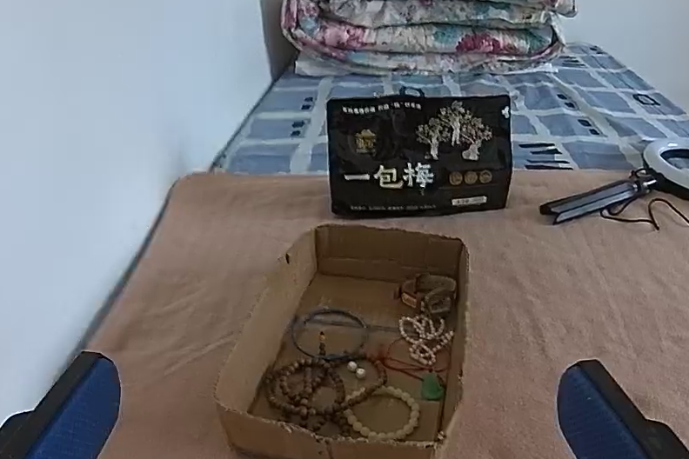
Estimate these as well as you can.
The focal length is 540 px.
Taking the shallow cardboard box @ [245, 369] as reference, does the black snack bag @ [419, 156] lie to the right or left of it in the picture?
Right

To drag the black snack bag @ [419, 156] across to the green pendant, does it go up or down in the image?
Down

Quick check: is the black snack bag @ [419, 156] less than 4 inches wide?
No

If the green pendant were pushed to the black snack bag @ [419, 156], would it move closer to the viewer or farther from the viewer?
Farther

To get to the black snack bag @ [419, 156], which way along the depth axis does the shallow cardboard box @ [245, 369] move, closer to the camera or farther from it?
Farther

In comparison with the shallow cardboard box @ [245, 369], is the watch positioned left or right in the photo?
Right

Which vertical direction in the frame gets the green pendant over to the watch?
Up

